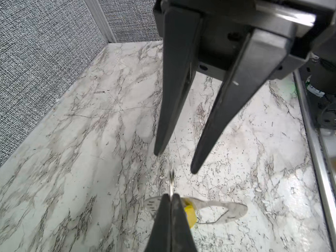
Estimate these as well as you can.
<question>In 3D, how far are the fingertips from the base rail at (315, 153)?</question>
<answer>about 328 mm</answer>
